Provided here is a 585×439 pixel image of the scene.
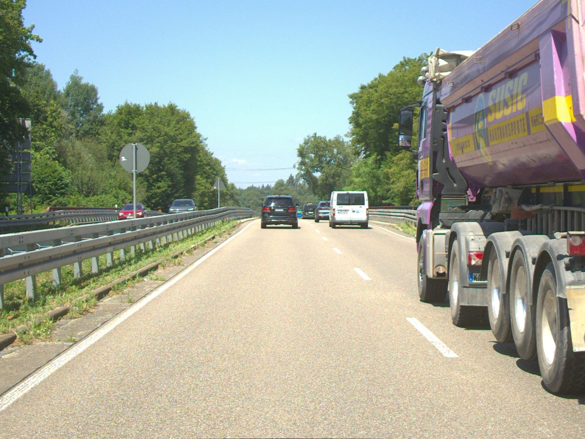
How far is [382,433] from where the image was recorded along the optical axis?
8296 millimetres

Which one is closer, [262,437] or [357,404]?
[262,437]

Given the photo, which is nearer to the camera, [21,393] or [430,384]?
[21,393]

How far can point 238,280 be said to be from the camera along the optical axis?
23530mm

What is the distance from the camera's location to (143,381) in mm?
10494

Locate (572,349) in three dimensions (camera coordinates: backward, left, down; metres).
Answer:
(-9.44, -2.11, 0.97)

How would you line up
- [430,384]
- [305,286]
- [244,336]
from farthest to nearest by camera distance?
1. [305,286]
2. [244,336]
3. [430,384]

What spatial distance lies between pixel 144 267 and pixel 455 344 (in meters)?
11.2

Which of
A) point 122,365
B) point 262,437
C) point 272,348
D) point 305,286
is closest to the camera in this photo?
point 262,437

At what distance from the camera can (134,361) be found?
11.7m

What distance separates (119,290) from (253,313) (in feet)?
10.9

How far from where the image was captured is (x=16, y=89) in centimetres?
6374

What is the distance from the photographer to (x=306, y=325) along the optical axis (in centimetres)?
1528

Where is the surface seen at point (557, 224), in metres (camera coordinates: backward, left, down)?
(-11.66, -2.46, 0.05)

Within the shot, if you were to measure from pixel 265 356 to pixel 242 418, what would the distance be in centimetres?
346

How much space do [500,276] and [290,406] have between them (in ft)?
15.6

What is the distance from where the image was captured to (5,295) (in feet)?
50.8

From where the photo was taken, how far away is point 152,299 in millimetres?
19033

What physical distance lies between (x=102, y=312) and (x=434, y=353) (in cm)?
559

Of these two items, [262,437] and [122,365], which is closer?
[262,437]

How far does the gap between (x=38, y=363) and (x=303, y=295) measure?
8787 millimetres

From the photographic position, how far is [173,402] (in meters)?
9.42

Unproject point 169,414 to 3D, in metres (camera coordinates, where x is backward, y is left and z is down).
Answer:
(-8.89, 0.87, 1.37)
